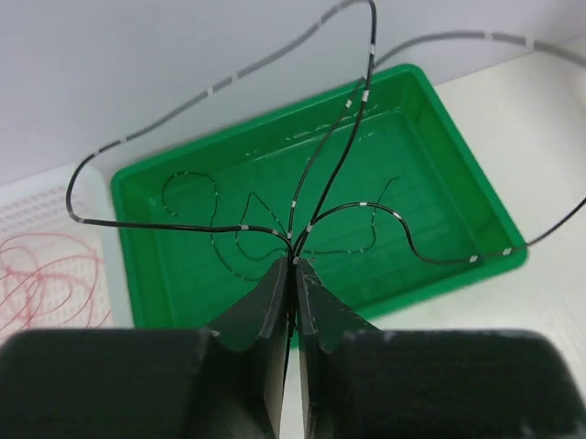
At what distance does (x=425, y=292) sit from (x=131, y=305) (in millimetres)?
263

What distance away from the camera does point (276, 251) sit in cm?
41.8

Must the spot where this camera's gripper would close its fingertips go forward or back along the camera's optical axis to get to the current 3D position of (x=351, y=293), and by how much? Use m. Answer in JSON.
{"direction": "forward", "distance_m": 0.238}

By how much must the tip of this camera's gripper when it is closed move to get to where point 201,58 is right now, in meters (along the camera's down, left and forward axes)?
(-0.167, 0.068, 0.165)

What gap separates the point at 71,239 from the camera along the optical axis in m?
0.450

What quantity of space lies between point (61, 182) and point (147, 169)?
8.6cm

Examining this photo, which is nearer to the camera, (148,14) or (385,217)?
(148,14)

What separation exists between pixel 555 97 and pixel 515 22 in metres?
0.111

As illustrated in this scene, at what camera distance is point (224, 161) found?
44.3 centimetres

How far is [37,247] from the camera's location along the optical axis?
450 mm

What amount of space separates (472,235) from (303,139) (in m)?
0.226

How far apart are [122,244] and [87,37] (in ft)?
0.578

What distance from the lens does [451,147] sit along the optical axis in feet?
1.214

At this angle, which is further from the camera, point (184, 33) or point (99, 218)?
point (99, 218)

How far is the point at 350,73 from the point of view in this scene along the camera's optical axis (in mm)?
388

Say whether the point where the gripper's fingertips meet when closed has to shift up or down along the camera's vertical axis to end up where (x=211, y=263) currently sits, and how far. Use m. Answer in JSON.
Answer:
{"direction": "down", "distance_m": 0.025}

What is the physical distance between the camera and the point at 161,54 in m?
0.299

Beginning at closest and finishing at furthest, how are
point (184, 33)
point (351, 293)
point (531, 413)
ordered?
point (531, 413), point (184, 33), point (351, 293)

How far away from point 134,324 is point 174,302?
0.333 ft

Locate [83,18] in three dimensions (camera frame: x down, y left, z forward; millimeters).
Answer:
(-150, 140, 255)

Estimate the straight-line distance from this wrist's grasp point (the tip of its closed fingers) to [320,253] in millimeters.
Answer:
263

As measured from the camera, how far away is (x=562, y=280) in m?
0.360

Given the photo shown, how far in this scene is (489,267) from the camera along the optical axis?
0.317 meters

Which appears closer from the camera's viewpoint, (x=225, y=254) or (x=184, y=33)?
(x=184, y=33)

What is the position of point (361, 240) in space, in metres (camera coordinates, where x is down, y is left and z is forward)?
(0.013, -0.090, 0.406)

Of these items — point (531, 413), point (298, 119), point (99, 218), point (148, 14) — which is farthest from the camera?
point (298, 119)

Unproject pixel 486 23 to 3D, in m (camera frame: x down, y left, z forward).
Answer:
(-0.222, -0.223, 0.375)
